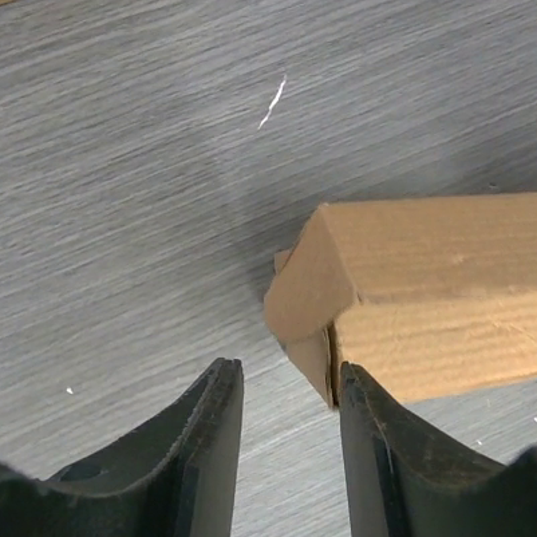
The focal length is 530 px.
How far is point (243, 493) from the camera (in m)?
0.26
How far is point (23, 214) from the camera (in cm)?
22.3
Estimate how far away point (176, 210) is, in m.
0.23
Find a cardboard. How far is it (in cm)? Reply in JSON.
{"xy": [447, 295], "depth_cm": 13.0}
